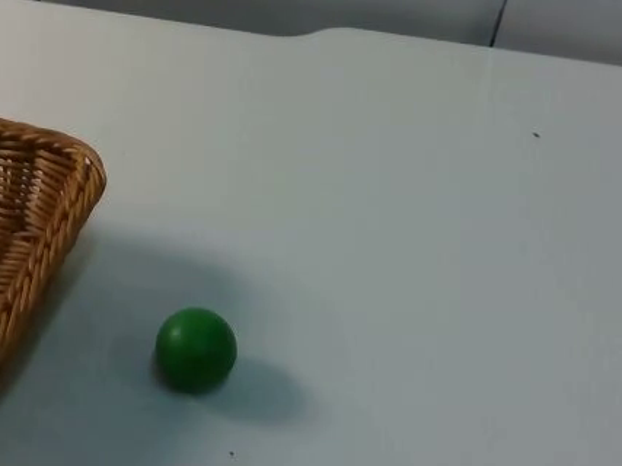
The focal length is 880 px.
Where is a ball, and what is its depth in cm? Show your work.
Location: (195, 347)
Endpoints: (195, 307), (195, 393)
Size in pixels = 393 - 307 = 86 px
Physical size ≈ 4.7 cm
Depth = focal length × physical size / size in pixels = 880 × 4.7 / 86 = 48.1 cm
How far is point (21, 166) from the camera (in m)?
0.535
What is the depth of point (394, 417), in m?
0.493
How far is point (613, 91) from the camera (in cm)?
72.1
